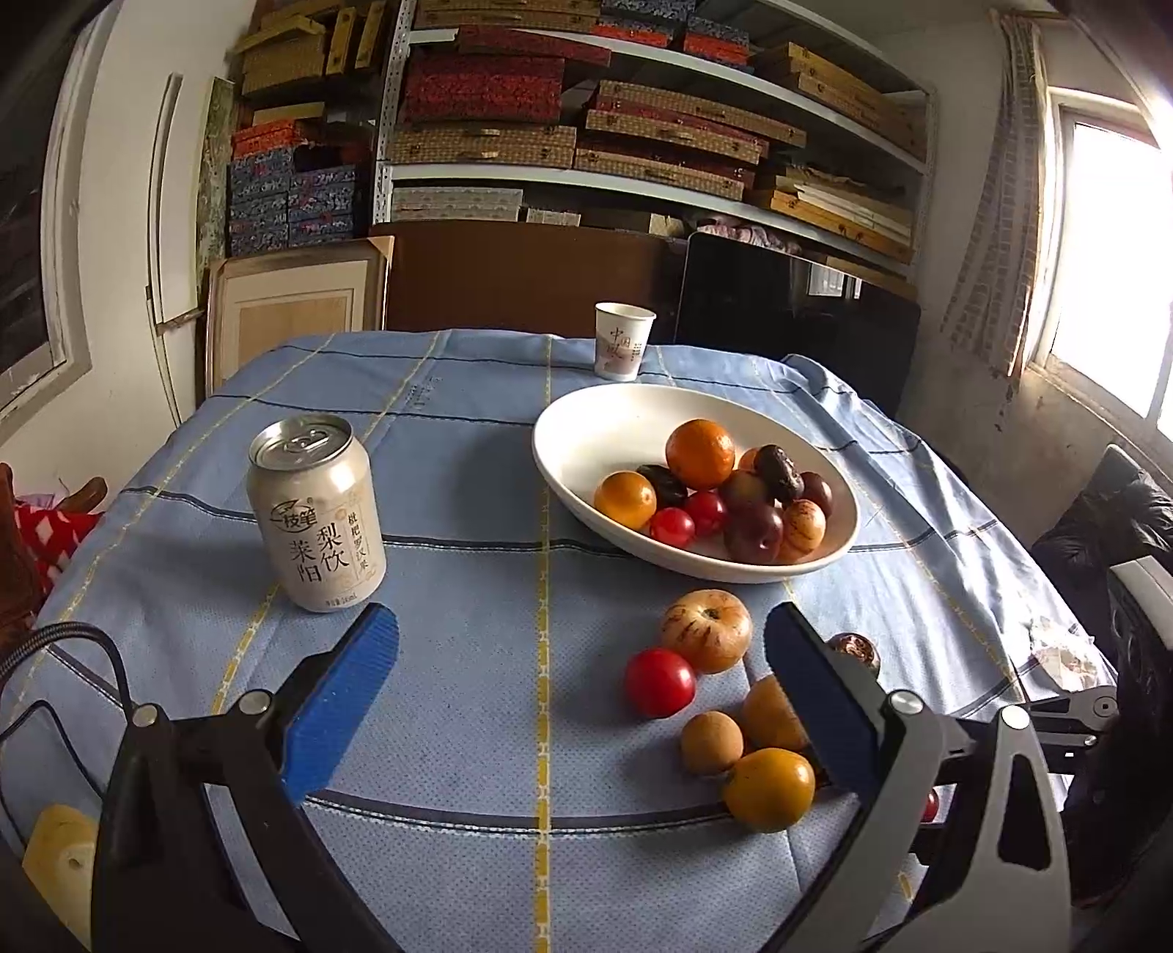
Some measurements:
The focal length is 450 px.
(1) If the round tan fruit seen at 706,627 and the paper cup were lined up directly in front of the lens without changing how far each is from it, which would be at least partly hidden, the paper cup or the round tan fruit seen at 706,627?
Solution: The paper cup
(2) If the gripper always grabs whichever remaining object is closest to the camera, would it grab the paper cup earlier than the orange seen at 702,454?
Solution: No
